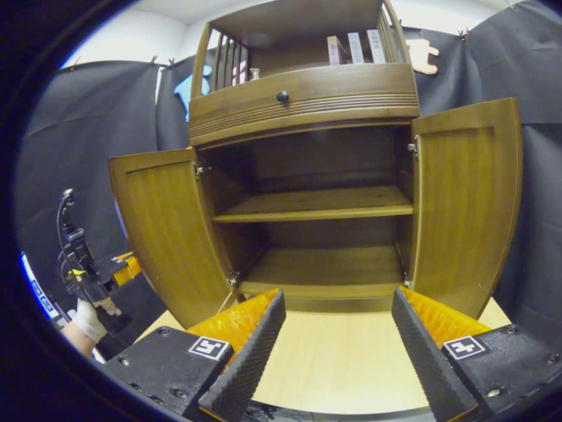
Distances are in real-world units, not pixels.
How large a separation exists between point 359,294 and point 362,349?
20.4 centimetres

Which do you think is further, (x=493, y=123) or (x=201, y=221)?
(x=201, y=221)

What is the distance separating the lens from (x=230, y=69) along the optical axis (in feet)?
2.240

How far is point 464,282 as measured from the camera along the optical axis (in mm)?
243

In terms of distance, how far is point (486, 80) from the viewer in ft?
1.741

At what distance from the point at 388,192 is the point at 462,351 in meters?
0.672

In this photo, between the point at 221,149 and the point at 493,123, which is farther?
the point at 221,149

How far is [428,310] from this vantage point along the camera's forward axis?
0.308 ft

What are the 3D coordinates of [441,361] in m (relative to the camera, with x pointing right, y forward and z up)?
(0.057, 0.049, -0.072)

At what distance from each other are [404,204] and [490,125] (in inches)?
14.80

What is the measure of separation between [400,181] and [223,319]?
0.717 meters

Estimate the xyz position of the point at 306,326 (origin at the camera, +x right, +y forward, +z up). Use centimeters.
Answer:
(5.8, 60.0, -41.3)

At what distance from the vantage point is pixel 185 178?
0.552 meters

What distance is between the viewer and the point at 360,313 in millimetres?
603

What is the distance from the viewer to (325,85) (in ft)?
1.347

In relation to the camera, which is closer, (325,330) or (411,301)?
(411,301)

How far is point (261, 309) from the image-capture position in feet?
0.421
